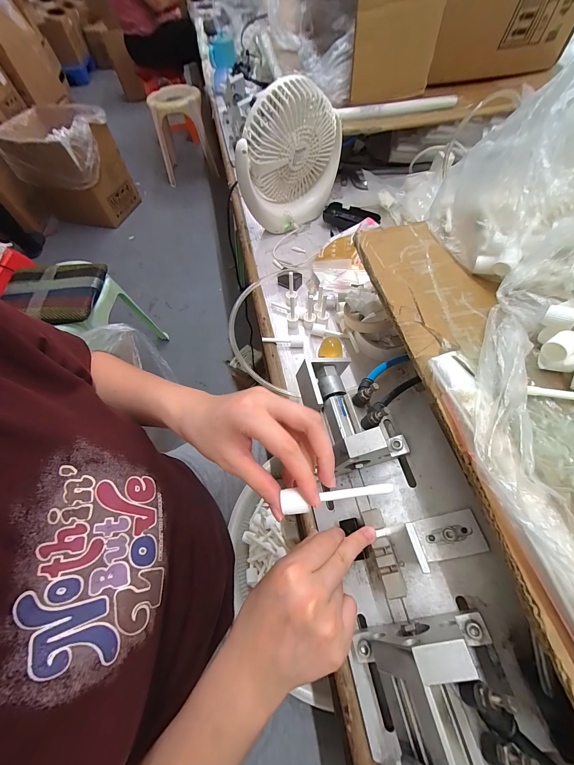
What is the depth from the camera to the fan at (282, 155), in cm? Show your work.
Edges: (312, 81), (264, 228)
True size across the view ≈ 28.2 cm
Apparent size = √((312 - 264)² + (228 - 81)²) = 155 px
Focal length ≈ 290 px
Depth = focal length · true size / apparent size = 290 · 28.2 / 155 = 52.8 cm
